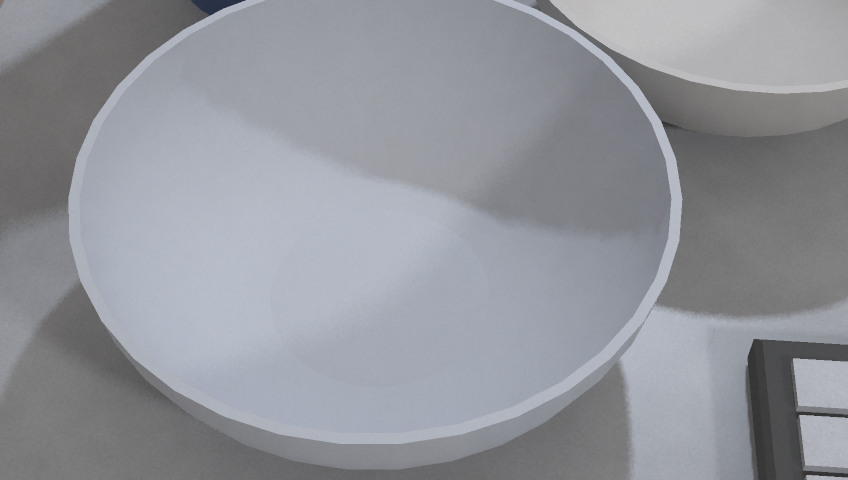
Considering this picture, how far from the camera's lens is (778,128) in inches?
16.95

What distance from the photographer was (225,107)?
0.438m

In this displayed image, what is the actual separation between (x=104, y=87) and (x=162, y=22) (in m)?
0.038

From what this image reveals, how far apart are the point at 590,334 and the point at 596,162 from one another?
0.059m

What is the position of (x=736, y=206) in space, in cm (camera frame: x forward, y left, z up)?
(45.5, -10.3, 1.1)

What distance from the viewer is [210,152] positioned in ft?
1.430

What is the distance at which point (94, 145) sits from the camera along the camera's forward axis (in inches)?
15.40

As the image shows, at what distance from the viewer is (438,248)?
0.438 meters

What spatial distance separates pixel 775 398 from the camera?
0.392 meters

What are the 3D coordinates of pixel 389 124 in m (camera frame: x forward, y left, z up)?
(0.454, 0.011, 0.038)

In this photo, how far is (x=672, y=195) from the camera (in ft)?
1.247

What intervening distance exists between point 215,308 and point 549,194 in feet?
0.362

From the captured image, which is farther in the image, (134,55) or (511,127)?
(134,55)

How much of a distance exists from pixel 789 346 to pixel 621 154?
7.5 cm

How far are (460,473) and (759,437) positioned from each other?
8.6 cm

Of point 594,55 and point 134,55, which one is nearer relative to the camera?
point 594,55

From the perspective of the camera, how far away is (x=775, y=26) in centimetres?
50.3

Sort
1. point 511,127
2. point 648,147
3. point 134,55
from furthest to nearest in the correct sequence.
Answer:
point 134,55 > point 511,127 > point 648,147

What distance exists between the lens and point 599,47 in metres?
0.424

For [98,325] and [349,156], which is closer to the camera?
[98,325]

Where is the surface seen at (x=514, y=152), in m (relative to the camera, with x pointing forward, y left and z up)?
(0.444, -0.029, 0.028)

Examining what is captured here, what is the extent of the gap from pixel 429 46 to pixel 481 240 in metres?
0.066

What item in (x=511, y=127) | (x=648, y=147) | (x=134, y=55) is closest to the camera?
(x=648, y=147)
